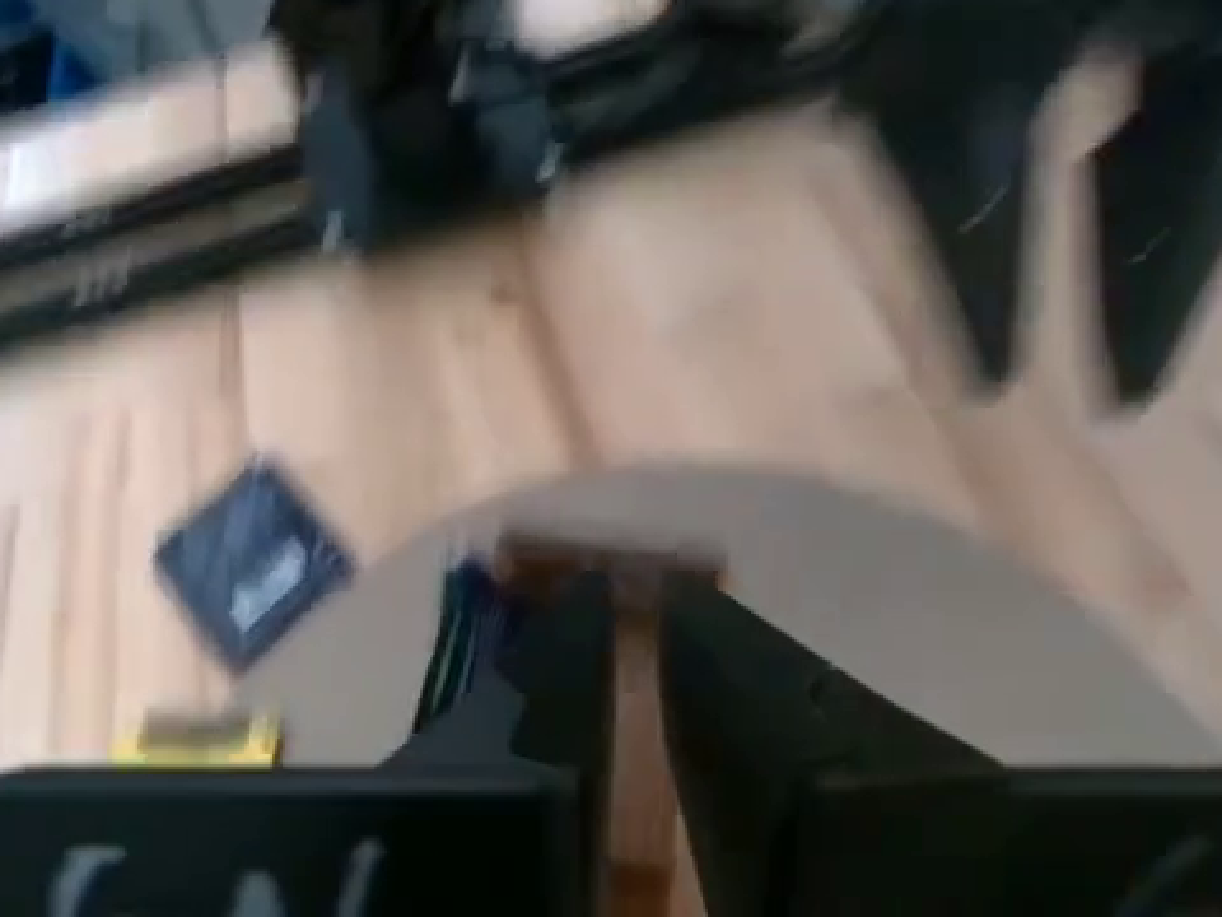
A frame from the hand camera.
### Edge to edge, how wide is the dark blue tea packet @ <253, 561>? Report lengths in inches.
Approximately 2.4 in

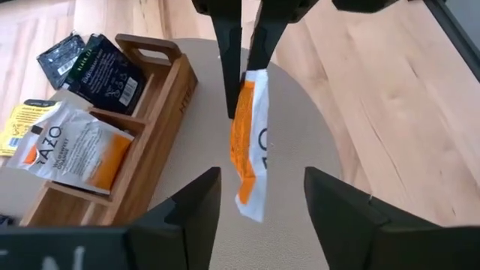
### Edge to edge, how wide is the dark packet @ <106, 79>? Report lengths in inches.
Approximately 2.8 in

